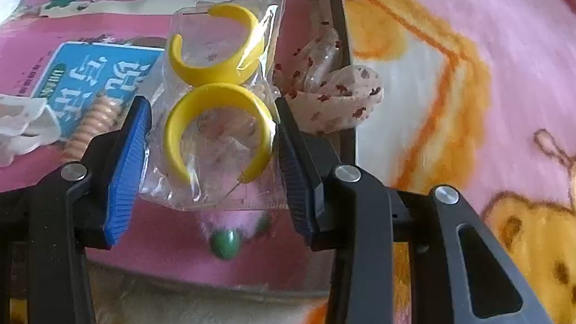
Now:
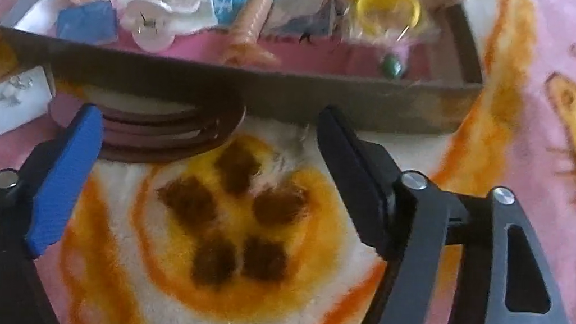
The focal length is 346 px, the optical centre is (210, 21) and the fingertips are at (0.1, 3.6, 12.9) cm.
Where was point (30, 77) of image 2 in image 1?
out of view
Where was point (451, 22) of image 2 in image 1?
[341, 151]
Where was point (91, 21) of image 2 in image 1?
out of view
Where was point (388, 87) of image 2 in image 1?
[189, 286]
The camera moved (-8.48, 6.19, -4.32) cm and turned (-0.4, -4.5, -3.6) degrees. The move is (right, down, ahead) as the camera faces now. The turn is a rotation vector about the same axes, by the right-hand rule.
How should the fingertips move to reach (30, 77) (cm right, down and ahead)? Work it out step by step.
Match in image 1: out of view, so can't triangulate
Depth ~ 20.0 cm
Right of the camera ~ -11.7 cm
Down from the camera ~ 3.6 cm
From the fingertips = (right, down, depth) - fingertips = (-11.7, 3.6, 20.0) - (0.1, 3.6, 12.9) = (-11.8, 0.0, 7.1) cm
If I closed now, would that point be between the fingertips? no
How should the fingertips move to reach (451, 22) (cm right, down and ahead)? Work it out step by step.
Match in image 1: (341, 151)
Lens distortion: too large to triangulate
Depth ~ 17.6 cm
Right of the camera ~ 15.0 cm
Down from the camera ~ 0.1 cm
From the fingertips = (right, down, depth) - fingertips = (15.0, 0.1, 17.6) - (0.1, 3.6, 12.9) = (14.9, -3.5, 4.7) cm
If I closed now, would that point be between the fingertips? no
